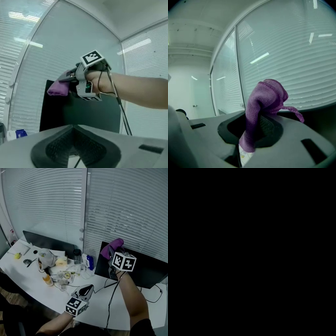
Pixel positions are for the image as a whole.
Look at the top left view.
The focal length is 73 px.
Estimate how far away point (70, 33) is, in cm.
59.3
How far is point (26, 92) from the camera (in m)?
0.400
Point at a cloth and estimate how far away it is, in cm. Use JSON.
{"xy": [58, 88], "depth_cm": 29.4}
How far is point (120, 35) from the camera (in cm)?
104.8
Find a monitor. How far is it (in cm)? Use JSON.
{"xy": [64, 112], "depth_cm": 33.0}
